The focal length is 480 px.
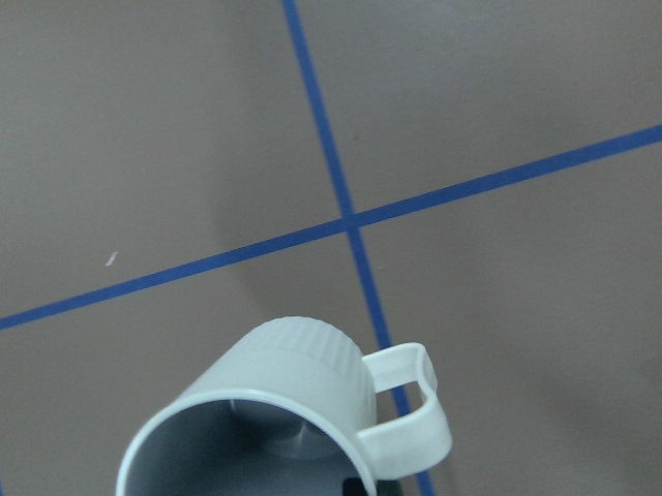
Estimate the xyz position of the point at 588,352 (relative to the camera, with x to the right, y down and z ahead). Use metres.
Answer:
(0.166, 0.069, 0.310)

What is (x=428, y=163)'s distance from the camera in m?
0.330

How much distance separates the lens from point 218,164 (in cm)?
36.9

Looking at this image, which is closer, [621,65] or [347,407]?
[347,407]

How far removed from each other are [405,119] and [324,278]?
0.418 ft

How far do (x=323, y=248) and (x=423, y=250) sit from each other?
7.2cm

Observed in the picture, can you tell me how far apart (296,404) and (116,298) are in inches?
11.89

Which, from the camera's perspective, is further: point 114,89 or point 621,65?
point 114,89

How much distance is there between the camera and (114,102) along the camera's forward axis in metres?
0.389

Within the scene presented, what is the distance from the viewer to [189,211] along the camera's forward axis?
37.7cm

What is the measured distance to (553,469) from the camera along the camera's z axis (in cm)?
31.8

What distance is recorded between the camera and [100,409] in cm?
40.6

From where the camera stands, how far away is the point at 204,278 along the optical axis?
0.376 meters

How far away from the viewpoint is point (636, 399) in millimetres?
304

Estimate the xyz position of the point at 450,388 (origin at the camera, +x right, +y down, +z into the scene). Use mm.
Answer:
(82, 99, 333)

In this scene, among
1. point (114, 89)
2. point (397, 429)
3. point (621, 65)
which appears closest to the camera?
point (397, 429)

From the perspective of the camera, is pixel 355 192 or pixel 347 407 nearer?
pixel 347 407

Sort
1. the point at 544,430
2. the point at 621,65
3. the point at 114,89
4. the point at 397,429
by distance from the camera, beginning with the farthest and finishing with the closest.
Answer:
the point at 114,89 → the point at 544,430 → the point at 621,65 → the point at 397,429

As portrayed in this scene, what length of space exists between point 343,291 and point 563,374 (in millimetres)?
156

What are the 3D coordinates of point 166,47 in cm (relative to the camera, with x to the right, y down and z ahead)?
(-13.1, -15.7, 37.5)

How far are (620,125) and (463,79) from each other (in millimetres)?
102

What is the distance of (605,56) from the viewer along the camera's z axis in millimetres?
300

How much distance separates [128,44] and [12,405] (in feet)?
1.093
